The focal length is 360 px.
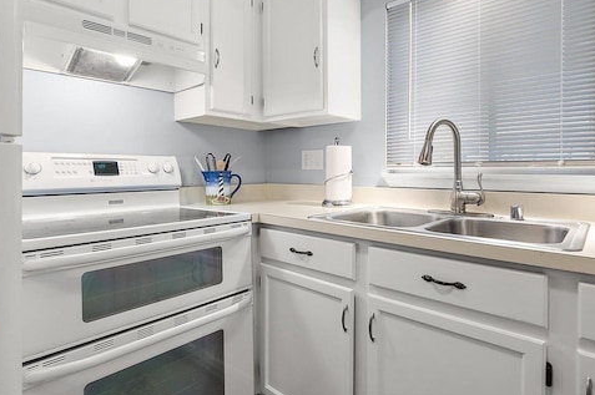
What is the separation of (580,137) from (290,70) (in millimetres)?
1414

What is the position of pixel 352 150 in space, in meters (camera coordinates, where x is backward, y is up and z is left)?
(-2.11, 0.28, -0.33)

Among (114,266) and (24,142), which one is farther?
(24,142)

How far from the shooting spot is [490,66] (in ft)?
5.26

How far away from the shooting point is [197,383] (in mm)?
1425

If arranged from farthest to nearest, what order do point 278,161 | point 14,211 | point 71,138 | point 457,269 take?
point 278,161 → point 71,138 → point 457,269 → point 14,211

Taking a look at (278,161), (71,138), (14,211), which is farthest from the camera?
(278,161)

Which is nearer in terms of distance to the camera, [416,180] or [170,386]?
[170,386]

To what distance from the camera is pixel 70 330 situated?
1068mm

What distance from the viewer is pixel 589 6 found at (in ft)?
4.41

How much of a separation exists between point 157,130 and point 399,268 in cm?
149

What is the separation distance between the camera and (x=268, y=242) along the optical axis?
1621mm

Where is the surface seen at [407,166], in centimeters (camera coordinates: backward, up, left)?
(-191, 17, -59)

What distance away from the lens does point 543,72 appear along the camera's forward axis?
1462mm

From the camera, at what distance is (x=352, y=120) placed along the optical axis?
2054 millimetres

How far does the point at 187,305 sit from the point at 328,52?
4.58 ft

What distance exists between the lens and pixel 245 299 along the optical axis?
1.56 meters

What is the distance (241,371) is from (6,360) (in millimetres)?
974

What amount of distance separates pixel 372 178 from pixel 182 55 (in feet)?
3.87

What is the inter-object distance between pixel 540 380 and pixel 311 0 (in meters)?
1.91

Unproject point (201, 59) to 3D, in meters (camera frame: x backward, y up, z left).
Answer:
(-1.79, 0.70, 0.48)

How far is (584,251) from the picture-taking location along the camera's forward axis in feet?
2.86
